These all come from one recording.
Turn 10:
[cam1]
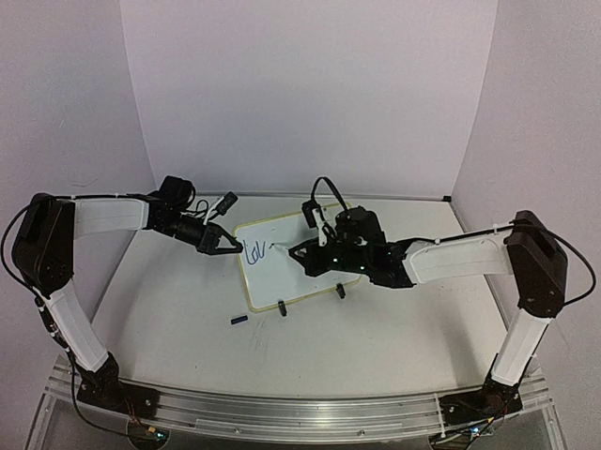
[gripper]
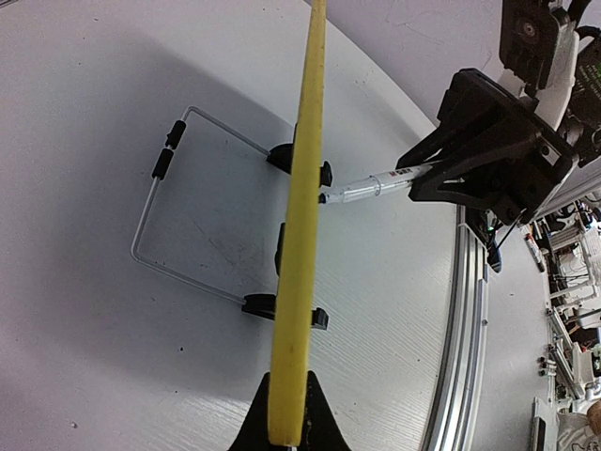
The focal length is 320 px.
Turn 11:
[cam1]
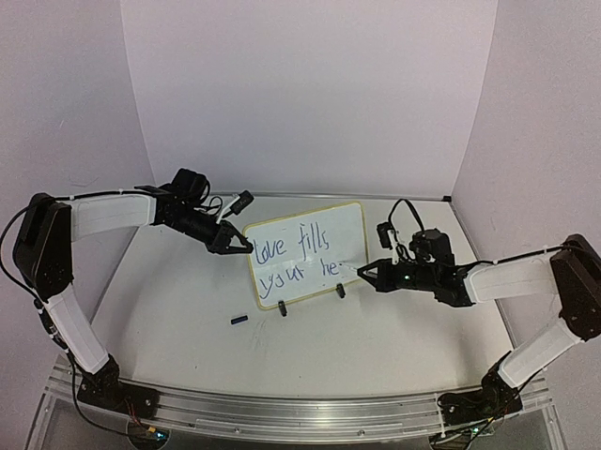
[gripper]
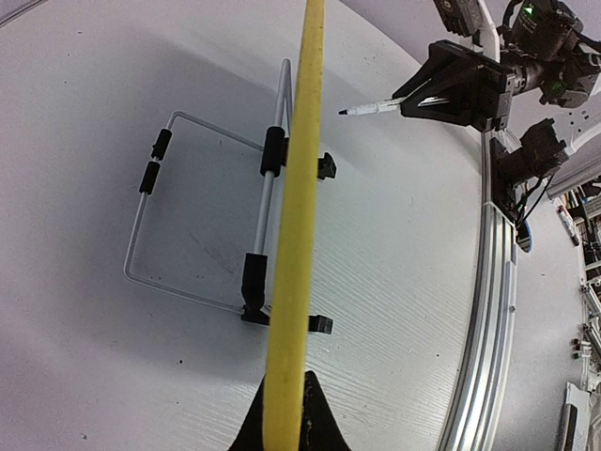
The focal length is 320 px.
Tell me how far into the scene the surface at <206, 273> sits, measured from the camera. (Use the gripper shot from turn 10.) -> 24.7 centimeters.
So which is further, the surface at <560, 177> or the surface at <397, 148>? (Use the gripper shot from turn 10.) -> The surface at <397, 148>.
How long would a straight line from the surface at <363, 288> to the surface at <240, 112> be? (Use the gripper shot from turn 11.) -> 21.8 centimeters.
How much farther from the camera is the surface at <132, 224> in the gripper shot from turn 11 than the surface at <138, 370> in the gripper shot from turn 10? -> 4.3 centimeters.
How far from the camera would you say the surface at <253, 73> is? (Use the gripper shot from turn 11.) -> 34.8 centimeters.
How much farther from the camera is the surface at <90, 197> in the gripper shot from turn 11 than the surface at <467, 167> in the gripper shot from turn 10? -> 6.7 centimeters.
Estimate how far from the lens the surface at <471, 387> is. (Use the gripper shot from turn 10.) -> 35.9 centimeters.
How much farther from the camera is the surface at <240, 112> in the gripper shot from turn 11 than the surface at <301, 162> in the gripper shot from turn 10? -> 25.4 centimeters.
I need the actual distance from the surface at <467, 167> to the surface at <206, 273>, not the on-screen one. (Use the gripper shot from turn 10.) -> 20.1 centimeters.
